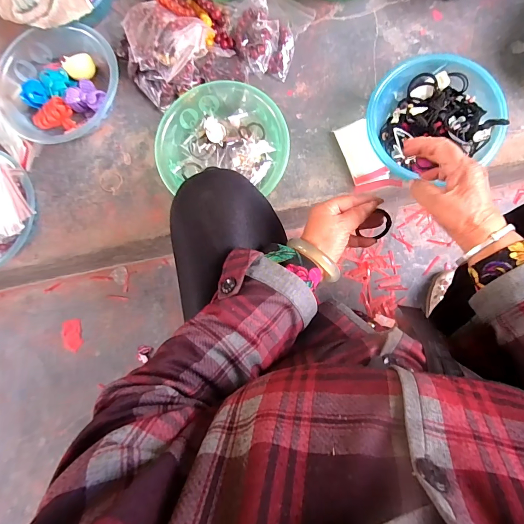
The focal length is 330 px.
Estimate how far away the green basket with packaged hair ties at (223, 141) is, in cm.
62.9
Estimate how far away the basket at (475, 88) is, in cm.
59.6
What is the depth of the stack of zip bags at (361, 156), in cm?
63.9
